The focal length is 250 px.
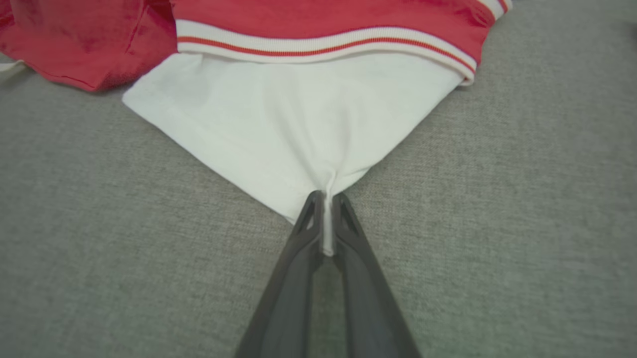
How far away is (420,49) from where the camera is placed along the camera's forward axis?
0.413ft

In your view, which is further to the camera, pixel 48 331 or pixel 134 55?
pixel 134 55

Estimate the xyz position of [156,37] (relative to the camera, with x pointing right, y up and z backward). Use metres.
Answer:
(-0.095, 0.082, -0.142)

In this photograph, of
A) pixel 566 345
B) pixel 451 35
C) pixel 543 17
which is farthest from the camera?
pixel 543 17

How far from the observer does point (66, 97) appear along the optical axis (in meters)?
0.153

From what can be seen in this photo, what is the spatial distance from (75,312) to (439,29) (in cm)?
21.5

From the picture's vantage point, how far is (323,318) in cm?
8.4

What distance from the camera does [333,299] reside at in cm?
8.7

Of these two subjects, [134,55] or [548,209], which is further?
[134,55]

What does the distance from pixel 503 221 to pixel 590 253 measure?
3.2 centimetres

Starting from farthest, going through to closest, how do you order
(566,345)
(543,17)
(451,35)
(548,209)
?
(543,17)
(451,35)
(548,209)
(566,345)

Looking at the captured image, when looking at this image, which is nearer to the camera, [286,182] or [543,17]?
[286,182]

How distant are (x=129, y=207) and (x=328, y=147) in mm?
94

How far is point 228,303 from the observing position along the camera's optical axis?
89 mm

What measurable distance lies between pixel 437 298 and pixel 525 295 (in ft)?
0.100

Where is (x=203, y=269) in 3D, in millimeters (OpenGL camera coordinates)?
(-44, -36, -95)

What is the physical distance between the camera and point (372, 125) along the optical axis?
11.1 cm

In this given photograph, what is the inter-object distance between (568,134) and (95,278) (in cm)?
21.7

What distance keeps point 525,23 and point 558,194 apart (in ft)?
0.440

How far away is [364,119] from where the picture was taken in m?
0.113

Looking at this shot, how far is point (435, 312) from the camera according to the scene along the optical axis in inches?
3.23

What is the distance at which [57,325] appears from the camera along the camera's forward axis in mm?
90

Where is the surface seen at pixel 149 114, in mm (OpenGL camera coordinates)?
(-86, 32, -124)
